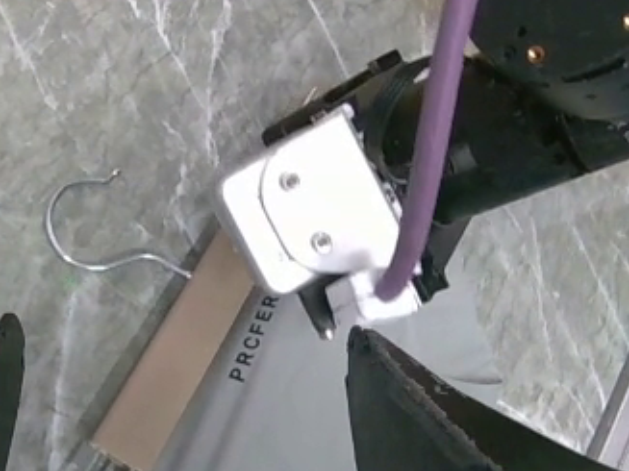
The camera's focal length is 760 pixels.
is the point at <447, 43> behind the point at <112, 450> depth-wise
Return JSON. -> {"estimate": false}
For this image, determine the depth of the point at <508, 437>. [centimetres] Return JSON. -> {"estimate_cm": 9.3}
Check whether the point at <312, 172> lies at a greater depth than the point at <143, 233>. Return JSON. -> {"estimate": false}
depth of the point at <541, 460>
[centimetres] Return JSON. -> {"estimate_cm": 8.6}
